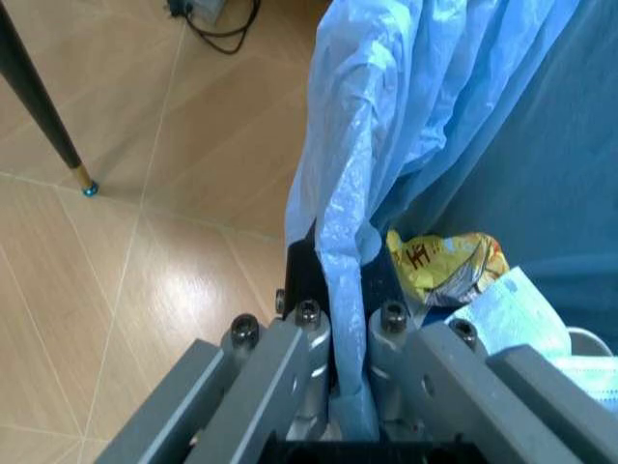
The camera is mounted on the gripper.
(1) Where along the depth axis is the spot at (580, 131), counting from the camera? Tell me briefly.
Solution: The distance between the lens and the spot at (580, 131) is 173 millimetres.
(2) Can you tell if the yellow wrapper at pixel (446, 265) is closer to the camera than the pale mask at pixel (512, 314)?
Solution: no
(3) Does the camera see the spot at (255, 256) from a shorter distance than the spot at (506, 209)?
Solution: no
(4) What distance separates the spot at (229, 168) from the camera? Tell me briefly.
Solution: From the lens, the spot at (229, 168) is about 836 millimetres away.
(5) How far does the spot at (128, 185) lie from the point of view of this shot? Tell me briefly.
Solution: Measured from the camera, the spot at (128, 185) is 785 millimetres away.
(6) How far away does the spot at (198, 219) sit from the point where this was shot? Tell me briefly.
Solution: The camera sees the spot at (198, 219) at a depth of 796 millimetres.
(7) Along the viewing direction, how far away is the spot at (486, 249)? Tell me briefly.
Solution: Measured from the camera, the spot at (486, 249) is 196 millimetres away.
